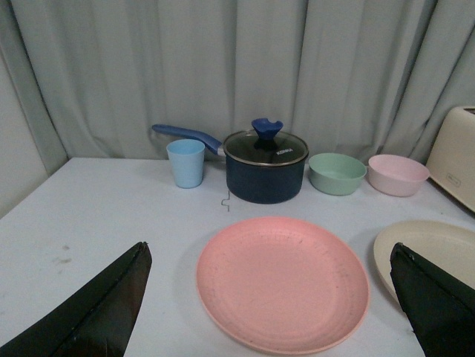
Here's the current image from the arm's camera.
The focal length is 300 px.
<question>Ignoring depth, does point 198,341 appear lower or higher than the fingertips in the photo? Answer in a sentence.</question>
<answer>Point 198,341 is lower in the photo.</answer>
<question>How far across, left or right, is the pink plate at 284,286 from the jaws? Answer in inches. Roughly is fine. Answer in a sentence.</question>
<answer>Relative to the jaws, the side-to-side position of the pink plate at 284,286 is 2 inches to the right.</answer>
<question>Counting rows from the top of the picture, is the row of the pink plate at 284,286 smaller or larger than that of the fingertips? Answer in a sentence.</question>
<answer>The row number is larger for the pink plate at 284,286.</answer>
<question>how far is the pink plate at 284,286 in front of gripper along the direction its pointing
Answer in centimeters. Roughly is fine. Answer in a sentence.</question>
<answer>Projected onto the approach axis, the distance from the fingertips to the pink plate at 284,286 comes to 21 centimeters.</answer>
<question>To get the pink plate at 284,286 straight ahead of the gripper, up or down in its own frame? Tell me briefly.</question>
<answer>It's down.</answer>
